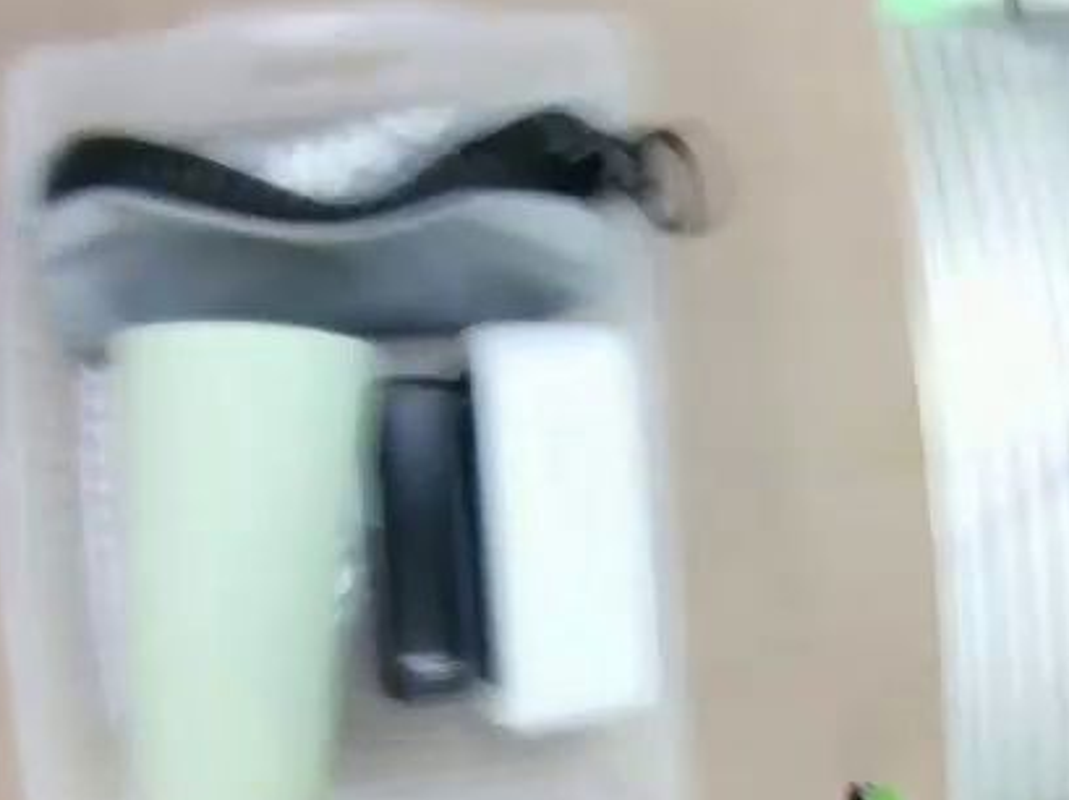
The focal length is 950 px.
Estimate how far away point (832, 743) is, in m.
0.406
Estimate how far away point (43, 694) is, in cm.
33.8
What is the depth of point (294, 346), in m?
0.278
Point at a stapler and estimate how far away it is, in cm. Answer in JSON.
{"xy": [427, 571], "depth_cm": 32.0}
